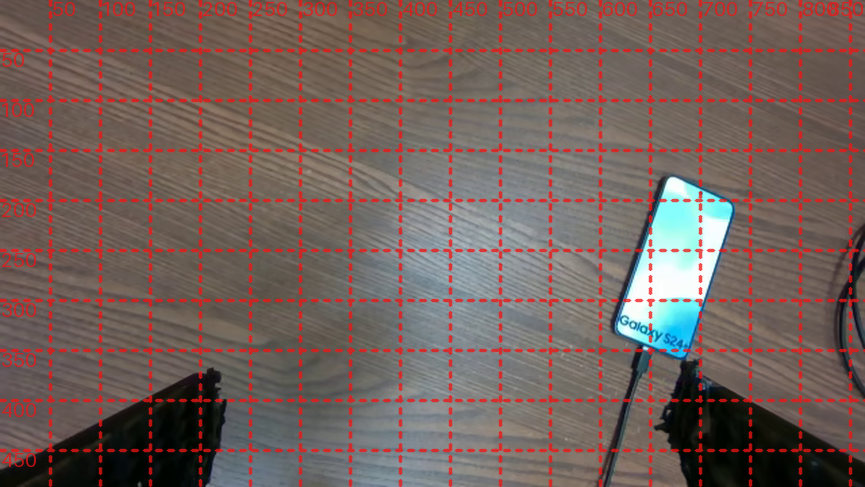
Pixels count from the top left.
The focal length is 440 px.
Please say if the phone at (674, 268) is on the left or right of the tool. Right.
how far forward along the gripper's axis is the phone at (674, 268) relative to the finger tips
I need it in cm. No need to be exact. ~28 cm.
